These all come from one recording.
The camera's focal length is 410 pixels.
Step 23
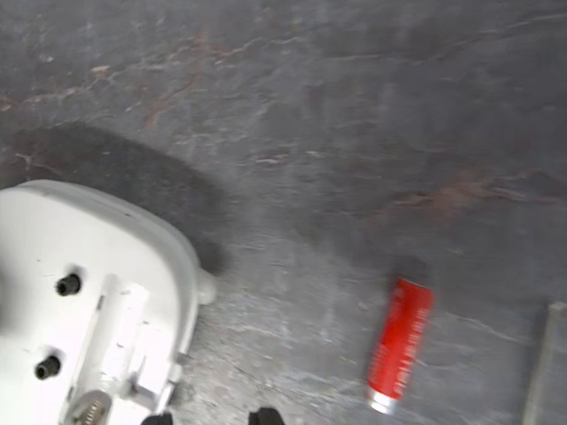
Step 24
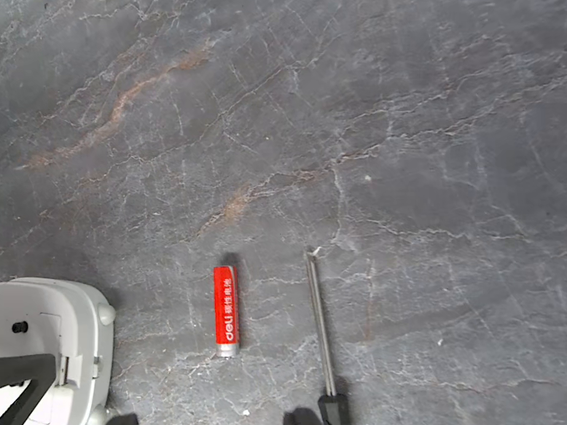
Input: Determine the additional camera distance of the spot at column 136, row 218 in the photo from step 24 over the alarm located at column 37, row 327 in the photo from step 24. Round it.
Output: 0.04 m.
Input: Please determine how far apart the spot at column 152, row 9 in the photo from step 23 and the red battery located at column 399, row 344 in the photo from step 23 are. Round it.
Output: 0.16 m.
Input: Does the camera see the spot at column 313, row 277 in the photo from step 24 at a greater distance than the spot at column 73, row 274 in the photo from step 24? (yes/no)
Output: No.
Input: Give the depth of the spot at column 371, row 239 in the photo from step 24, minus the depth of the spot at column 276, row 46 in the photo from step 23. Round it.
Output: 0.07 m.
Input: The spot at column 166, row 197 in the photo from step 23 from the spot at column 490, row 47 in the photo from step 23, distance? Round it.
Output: 0.14 m.
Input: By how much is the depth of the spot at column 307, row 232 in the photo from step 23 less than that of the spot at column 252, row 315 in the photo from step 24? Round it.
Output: 0.07 m.
